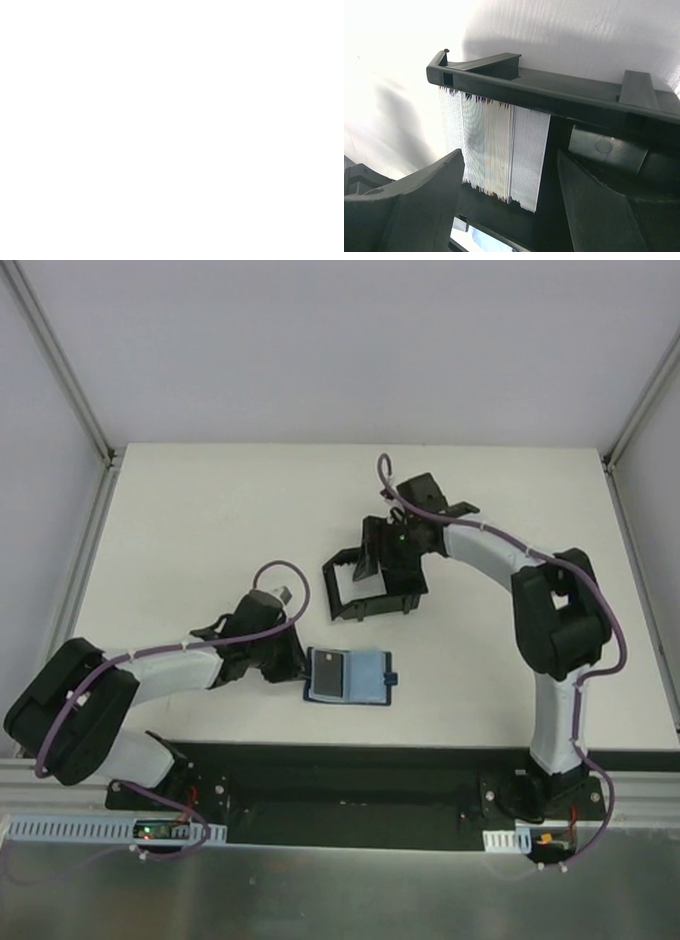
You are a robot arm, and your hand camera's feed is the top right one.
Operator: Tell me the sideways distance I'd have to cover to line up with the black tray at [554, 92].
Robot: right by 19 millimeters
